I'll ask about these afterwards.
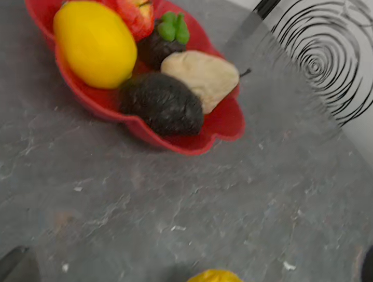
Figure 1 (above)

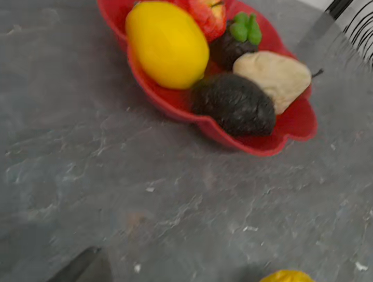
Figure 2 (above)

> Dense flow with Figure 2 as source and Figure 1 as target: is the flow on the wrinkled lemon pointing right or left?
Left.
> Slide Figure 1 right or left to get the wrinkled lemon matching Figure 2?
Right.
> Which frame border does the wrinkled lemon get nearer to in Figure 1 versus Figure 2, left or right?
Left.
